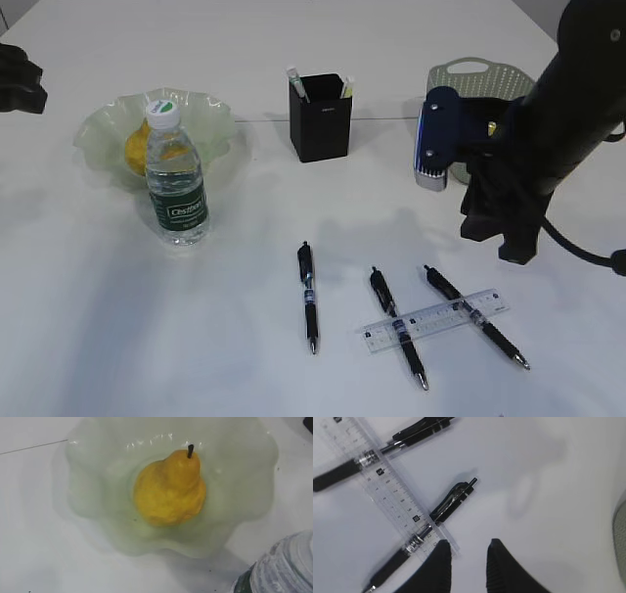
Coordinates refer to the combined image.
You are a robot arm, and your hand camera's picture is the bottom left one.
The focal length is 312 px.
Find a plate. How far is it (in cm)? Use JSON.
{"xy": [92, 489], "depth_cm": 34.6}
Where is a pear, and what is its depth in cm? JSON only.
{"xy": [169, 487], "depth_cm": 29.6}
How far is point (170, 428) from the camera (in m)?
0.383
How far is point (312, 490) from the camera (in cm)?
36.0
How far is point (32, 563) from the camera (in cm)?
35.0
